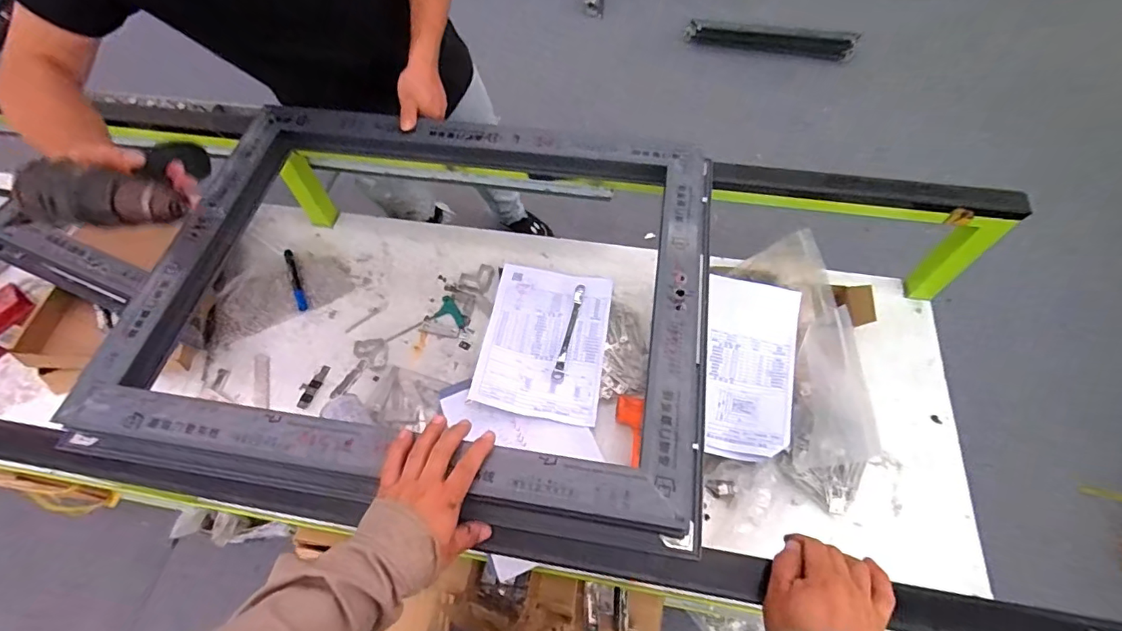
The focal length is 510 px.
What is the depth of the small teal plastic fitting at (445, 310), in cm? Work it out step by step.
Edges: (427, 316), (465, 328)
True size across the view ≈ 7.4 cm
Size in the image = √((465 − 427)² + (328 − 316)²) = 40 px
Distance = focal length × true size / size in the image = 510 × 7.4 / 40 = 94.3 cm
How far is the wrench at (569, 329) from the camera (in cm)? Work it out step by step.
Edges: (580, 284), (555, 383)
True size across the view ≈ 18.2 cm
Size in the image = √((580 − 555)² + (383 − 284)²) = 102 px
Distance = focal length × true size / size in the image = 510 × 18.2 / 102 = 91.0 cm
